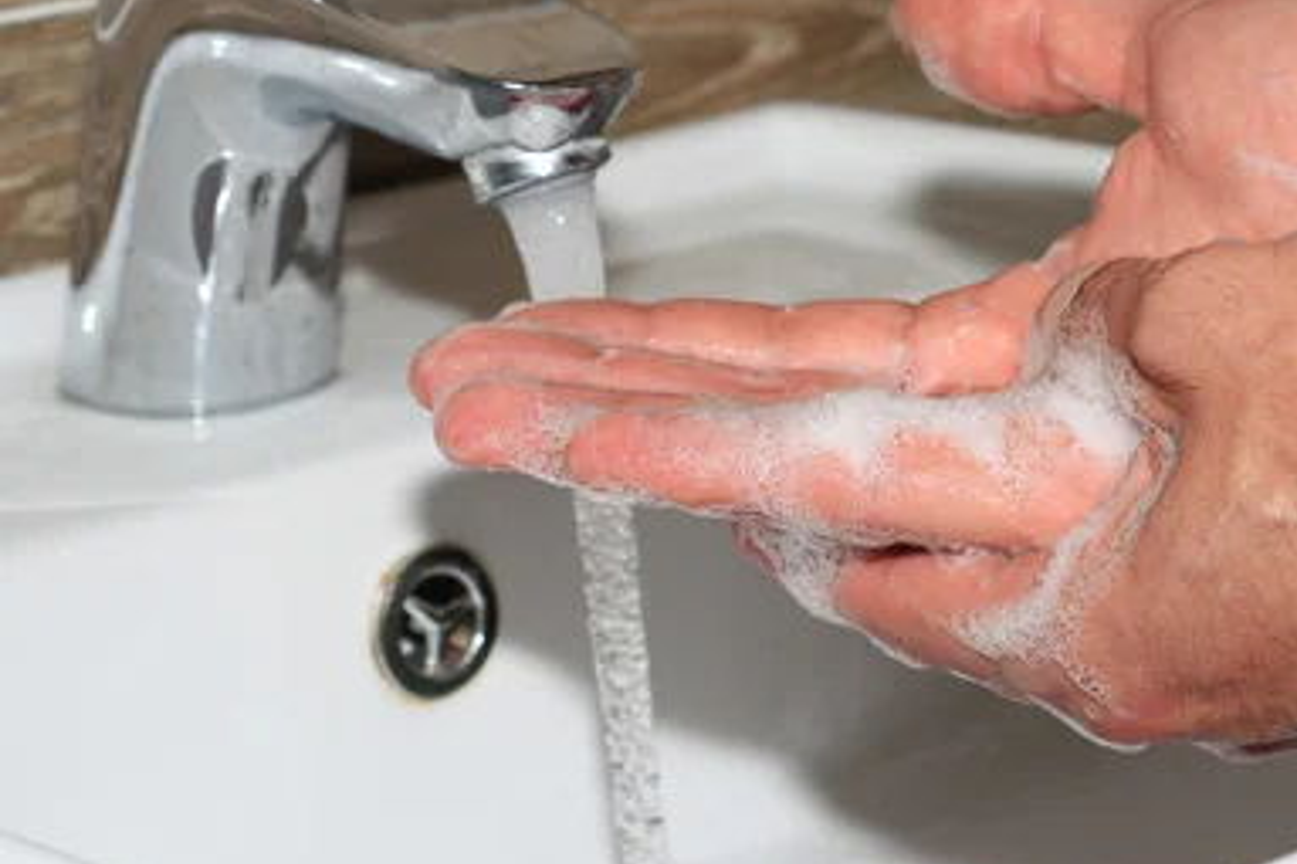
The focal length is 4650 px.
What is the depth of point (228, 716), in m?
0.862
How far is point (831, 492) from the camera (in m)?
0.787
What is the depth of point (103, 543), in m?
0.848
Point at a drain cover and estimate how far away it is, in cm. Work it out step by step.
Position in the image: (438, 621)
Endpoints: (418, 696), (455, 550)
Span in the image = sqrt((455 - 418)^2 + (696 - 550)^2) = 151 px
True span: about 2.9 cm
Distance from the camera = focal length * true span / span in the image = 4650 * 2.9 / 151 = 89.3 cm
